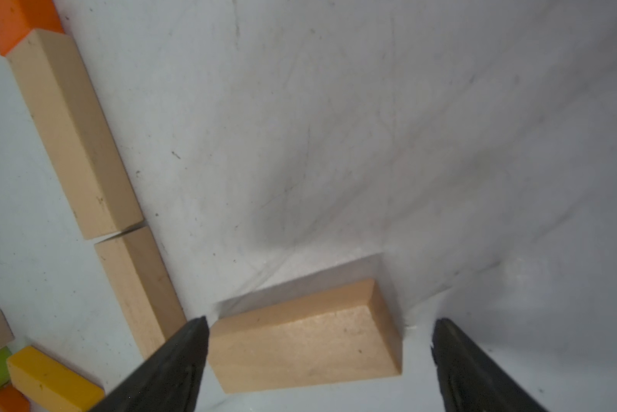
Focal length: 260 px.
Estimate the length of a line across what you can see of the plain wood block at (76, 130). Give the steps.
Actual size ≈ 3.2 cm
Opposite edges: (43, 144), (105, 119)
Apparent size = √((105 - 43)² + (144 - 119)²) = 67 px
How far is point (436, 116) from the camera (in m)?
0.081
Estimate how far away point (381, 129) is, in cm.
8.7
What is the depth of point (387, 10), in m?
0.079
